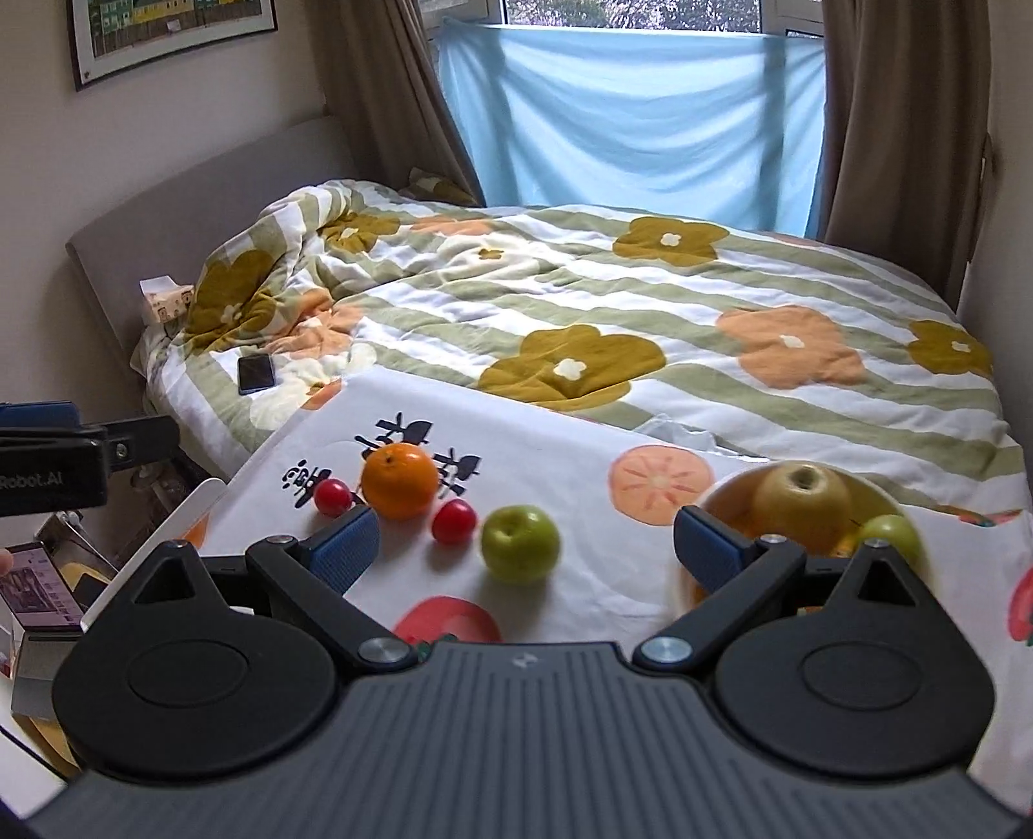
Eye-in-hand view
Q1. The green apple or the cloth: which one is nearer the camera?
A1. The green apple.

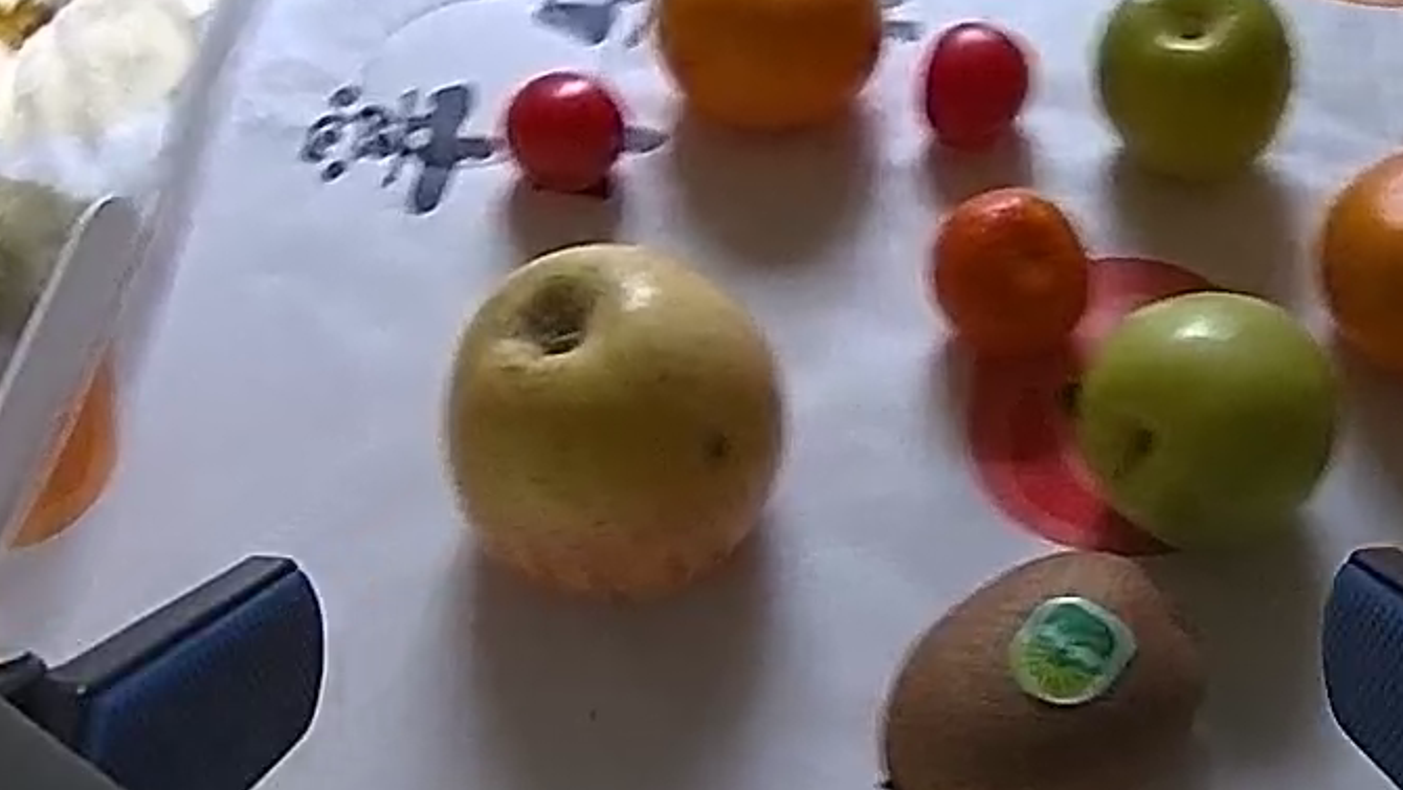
Q2. The small mandarin or the brown kiwi: which one is nearer the camera?
A2. The brown kiwi.

